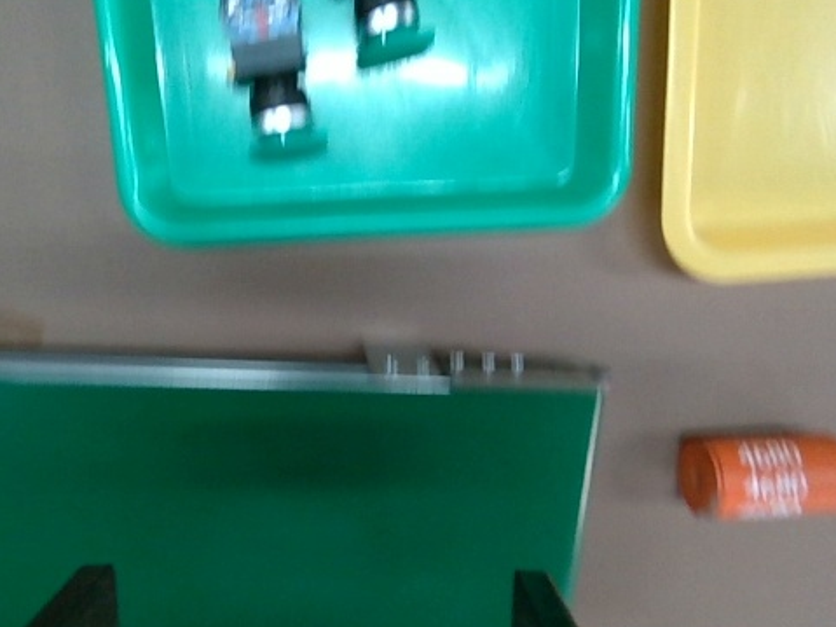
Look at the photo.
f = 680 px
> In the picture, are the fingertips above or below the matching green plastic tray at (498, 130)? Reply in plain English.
In the picture, the fingertips are below the matching green plastic tray at (498, 130).
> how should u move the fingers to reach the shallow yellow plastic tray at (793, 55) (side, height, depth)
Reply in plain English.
Shift 233 mm to the right, 185 mm up and 202 mm forward.
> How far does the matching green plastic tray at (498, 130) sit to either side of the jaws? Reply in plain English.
About 82 mm to the right.
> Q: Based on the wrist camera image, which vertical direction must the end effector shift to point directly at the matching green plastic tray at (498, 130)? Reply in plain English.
Up in the wrist-cam view.
